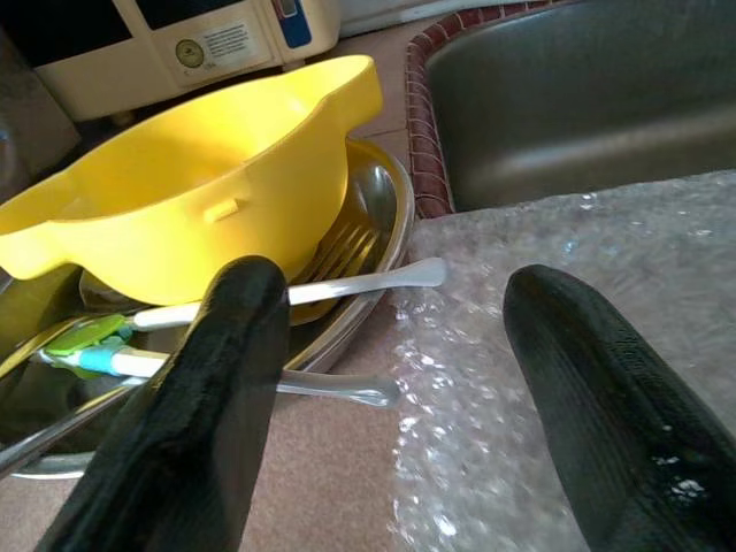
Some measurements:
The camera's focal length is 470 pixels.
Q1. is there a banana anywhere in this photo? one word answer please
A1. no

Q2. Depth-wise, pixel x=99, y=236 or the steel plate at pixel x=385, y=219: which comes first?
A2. It looks like pixel x=99, y=236 is nearer.

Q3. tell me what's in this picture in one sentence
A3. two dark gripper fingers reach over a counter where a yellow bowl and some utensils sit in a shiny metal dish, with bubble wrap and a metal sink off to the right.

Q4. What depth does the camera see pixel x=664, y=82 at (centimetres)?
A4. It's about 40.4 centimetres away.

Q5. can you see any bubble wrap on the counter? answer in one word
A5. yes

